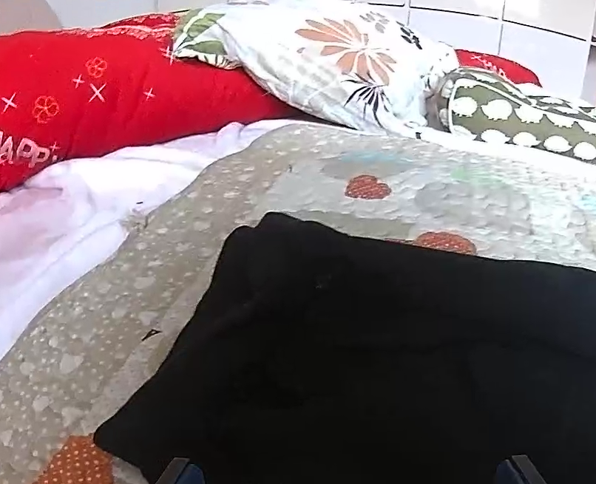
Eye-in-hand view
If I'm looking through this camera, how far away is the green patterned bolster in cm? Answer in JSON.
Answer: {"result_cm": 62.7}
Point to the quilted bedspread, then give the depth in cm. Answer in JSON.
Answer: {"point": [63, 354], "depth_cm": 28.7}
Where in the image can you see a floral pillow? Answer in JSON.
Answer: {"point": [344, 51]}
